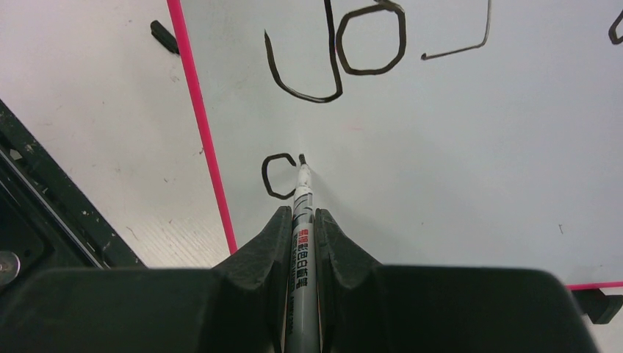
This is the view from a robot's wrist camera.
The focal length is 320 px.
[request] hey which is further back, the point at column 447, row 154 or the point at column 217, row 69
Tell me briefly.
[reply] The point at column 447, row 154, I'd say.
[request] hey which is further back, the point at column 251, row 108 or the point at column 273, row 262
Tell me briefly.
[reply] The point at column 251, row 108, I'd say.
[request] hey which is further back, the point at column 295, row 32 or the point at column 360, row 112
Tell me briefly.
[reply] The point at column 360, row 112, I'd say.
